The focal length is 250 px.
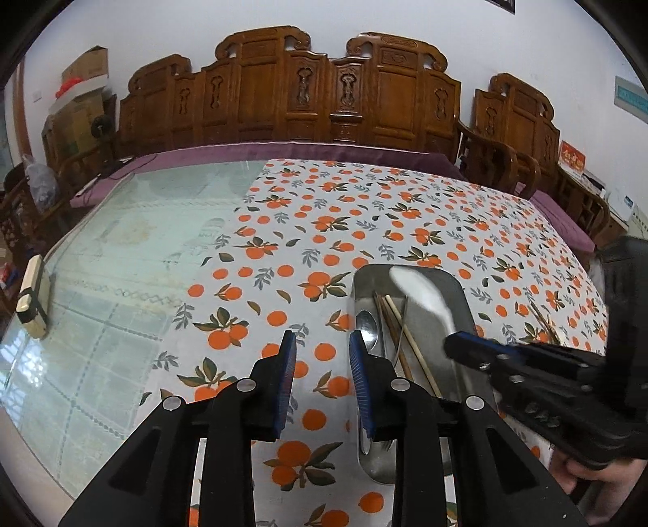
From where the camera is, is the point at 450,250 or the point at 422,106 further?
the point at 422,106

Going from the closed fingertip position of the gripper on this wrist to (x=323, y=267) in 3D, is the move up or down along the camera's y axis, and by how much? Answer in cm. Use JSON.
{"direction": "up", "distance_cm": 4.6}

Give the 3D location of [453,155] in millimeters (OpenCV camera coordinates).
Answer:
(687, -638, 1076)

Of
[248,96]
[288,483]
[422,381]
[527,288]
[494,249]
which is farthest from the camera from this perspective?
[248,96]

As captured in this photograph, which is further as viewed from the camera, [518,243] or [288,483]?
[518,243]

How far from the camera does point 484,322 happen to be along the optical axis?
0.273 m

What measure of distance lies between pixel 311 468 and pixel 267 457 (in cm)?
3.8

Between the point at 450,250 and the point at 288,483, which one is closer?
the point at 288,483

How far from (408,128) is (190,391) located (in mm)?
1324

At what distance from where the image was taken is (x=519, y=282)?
326 millimetres

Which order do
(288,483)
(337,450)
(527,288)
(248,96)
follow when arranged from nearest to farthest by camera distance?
(288,483) < (337,450) < (527,288) < (248,96)

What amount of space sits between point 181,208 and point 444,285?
0.491 meters

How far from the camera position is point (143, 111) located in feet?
3.297

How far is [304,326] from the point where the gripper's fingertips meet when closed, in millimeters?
138

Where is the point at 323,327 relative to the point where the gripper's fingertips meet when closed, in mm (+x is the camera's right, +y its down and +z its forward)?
(1, 21, 135)

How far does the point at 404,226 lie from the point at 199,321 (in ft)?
1.150

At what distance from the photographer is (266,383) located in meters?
0.084

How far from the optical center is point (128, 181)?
581mm

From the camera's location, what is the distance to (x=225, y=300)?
0.284 m

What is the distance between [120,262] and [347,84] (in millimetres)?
1214

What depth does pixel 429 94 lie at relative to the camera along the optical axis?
935mm

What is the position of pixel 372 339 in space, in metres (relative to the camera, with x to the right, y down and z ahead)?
(0.050, 0.065, 0.246)

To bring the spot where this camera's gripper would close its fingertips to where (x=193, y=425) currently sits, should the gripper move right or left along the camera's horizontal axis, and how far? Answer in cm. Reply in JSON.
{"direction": "left", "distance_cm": 4.2}

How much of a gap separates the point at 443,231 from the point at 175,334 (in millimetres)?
444

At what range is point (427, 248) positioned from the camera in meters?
0.371

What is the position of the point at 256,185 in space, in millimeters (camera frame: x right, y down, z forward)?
(-145, -194, 497)

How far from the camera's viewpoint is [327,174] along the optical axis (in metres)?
0.548
